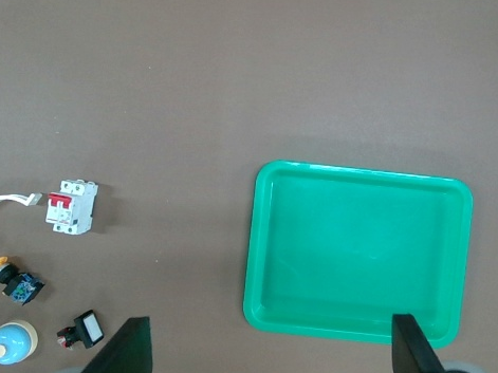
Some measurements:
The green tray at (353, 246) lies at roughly 64.9 cm from the camera.
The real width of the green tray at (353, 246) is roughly 33.5 cm.
